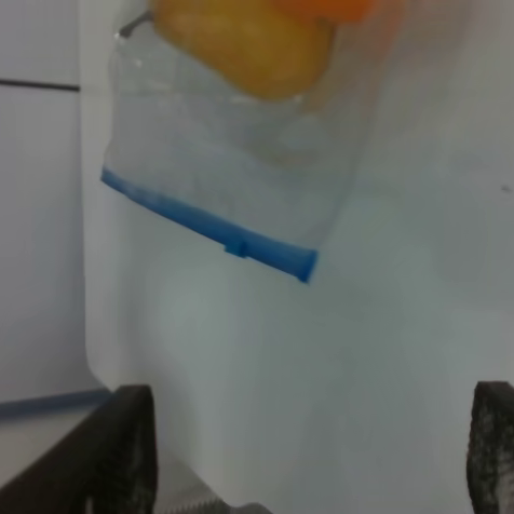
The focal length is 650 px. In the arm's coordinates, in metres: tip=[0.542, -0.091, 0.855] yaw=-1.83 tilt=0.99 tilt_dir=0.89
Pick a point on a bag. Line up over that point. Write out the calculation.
Bag: pixel (243, 107)
Going straight down, the gripper lands: right of the image
Gap right in the image ≈ -0.279 m
Gap up in the image ≈ 0.119 m
Image right, in the arm's axes = (cos(yaw), sin(yaw)) = (cos(-1.83), sin(-1.83)) = (-0.256, -0.967)
Image up, in the arm's axes = (-sin(yaw), cos(yaw)) = (0.967, -0.256)
Move = gap right × image right + gap up × image up = -0.279 × (-0.256, -0.967) + 0.119 × (0.967, -0.256) = (0.186, 0.239) m
New position = tip + move = (0.542, -0.091) + (0.186, 0.239) = (0.728, 0.148) m
Length of the move = √(0.186² + 0.239²) = 0.303 m
Lined up before the move (within 0.02 m)? 0.303 ≥ 0.02, so no
